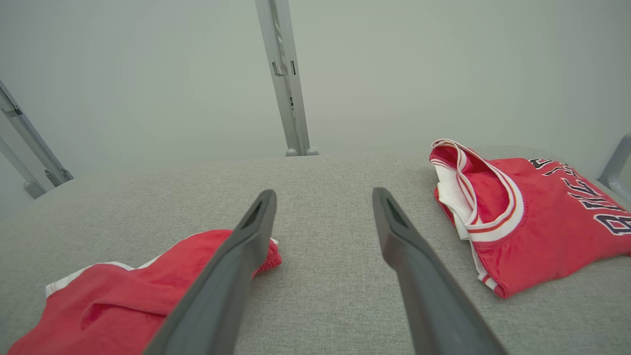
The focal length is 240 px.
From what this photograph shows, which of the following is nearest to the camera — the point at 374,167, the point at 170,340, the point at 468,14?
the point at 170,340

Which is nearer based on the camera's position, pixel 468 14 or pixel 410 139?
pixel 468 14

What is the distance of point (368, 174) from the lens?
0.38m

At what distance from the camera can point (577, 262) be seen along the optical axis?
0.698 ft

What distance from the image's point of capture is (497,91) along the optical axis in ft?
2.01

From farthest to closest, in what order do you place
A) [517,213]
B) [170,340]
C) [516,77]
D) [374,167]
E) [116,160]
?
[116,160]
[516,77]
[374,167]
[517,213]
[170,340]

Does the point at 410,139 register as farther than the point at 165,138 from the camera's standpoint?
No

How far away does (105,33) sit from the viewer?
0.67 meters

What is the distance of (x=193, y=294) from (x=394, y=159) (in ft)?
1.32

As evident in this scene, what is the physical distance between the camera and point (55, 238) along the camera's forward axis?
1.146ft

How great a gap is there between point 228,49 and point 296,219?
0.57m

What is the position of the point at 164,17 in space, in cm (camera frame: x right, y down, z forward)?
(-39.8, -42.3, 62.8)

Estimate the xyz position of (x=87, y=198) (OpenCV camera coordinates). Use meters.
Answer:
(-0.422, 0.041, 0.439)

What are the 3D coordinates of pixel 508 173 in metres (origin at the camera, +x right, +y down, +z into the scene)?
(0.237, -0.004, 0.290)

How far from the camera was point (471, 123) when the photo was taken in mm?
667

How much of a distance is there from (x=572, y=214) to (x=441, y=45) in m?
0.49

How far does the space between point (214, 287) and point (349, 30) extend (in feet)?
2.15

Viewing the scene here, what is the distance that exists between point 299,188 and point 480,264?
243mm

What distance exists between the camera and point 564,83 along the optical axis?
1.907 feet

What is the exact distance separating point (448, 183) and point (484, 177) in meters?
0.04

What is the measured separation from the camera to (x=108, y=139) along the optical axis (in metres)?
0.87

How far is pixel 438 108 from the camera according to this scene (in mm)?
656

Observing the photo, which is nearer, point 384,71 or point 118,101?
point 384,71
